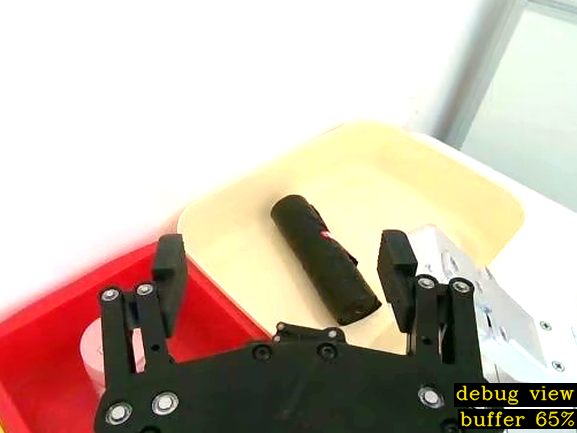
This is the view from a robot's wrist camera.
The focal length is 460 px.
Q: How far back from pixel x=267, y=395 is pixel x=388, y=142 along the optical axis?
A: 53.5 centimeters
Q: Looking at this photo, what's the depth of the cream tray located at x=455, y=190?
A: 57.7 centimeters
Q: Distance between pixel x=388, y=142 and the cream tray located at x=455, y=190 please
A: 11.7 centimeters
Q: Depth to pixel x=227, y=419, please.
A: 9.8 centimeters
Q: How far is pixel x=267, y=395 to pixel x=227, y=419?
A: 1.1 centimeters
